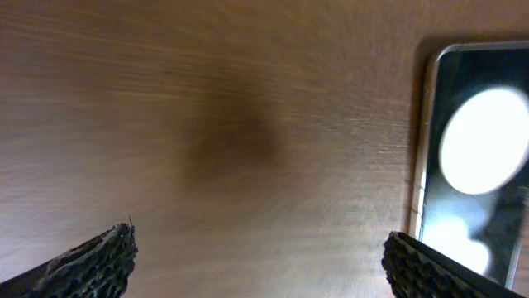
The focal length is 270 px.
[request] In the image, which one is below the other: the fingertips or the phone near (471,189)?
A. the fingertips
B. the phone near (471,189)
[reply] A. the fingertips
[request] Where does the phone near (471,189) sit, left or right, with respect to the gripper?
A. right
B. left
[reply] A. right
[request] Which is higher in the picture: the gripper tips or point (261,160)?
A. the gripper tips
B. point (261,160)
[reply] B. point (261,160)
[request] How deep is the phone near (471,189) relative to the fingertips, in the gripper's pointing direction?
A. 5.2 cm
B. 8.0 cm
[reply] A. 5.2 cm
